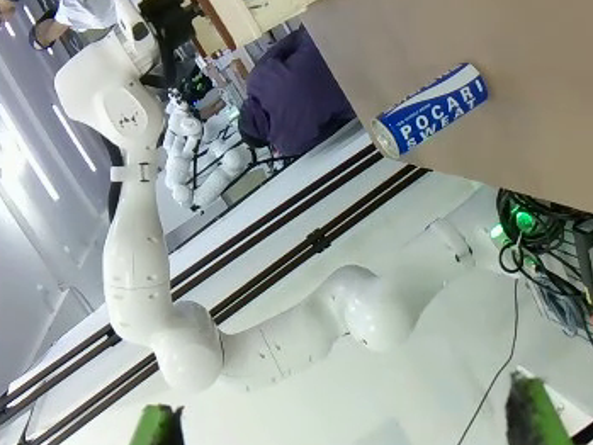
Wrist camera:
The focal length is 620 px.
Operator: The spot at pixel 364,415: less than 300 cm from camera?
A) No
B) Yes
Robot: B) Yes
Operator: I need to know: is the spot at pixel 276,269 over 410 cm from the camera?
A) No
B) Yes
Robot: A) No
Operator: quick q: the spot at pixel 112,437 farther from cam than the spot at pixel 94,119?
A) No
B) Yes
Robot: B) Yes
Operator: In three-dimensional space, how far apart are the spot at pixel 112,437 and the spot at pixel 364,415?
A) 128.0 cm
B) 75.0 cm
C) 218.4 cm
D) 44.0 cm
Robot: B) 75.0 cm
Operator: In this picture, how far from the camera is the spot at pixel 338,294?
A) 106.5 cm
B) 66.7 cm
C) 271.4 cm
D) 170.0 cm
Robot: A) 106.5 cm
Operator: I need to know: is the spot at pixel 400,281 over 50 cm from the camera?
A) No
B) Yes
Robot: B) Yes
